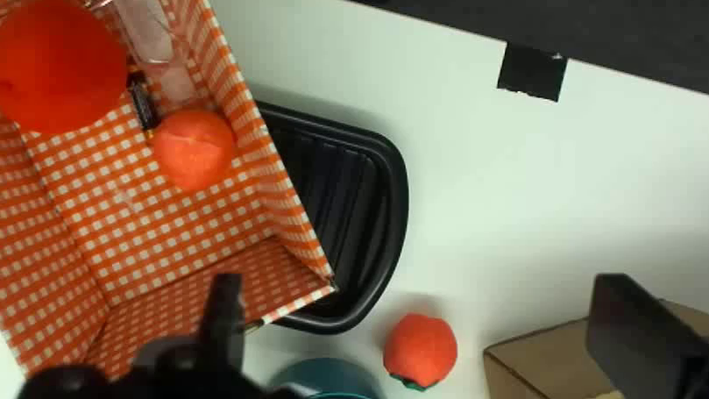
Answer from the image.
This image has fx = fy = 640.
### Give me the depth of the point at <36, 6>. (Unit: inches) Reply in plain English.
The point at <36, 6> lies at roughly 14.5 inches from the camera.

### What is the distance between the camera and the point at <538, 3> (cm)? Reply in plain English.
The point at <538, 3> lies at roughly 125.1 centimeters from the camera.

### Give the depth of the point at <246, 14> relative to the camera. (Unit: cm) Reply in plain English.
In camera coordinates, the point at <246, 14> has a depth of 46.9 centimeters.

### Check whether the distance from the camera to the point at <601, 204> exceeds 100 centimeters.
No.

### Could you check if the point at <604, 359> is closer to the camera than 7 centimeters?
No.

